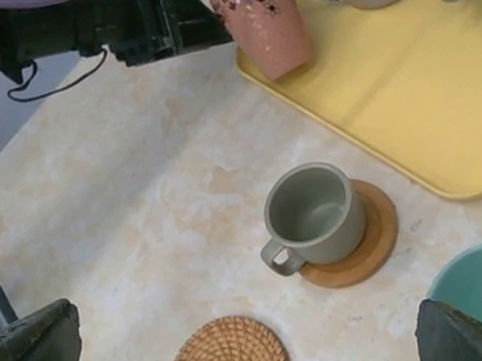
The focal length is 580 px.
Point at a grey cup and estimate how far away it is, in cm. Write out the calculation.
Location: (315, 216)
Endpoints: (266, 228), (361, 201)
Apparent span = sqrt((361 - 266)^2 + (228 - 201)^2) = 99 px
Real span ≈ 6.9 cm
Distance = focal length * real span / apparent span = 580 * 6.9 / 99 = 40.4 cm
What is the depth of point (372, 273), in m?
0.425
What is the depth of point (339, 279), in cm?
43.0
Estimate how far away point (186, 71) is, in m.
0.622
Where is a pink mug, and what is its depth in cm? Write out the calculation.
Location: (257, 8)
Endpoints: (235, 39), (296, 6)
Apparent span = sqrt((296 - 235)^2 + (39 - 6)^2) = 69 px
Real span ≈ 5.9 cm
Distance = focal length * real span / apparent span = 580 * 5.9 / 69 = 49.6 cm
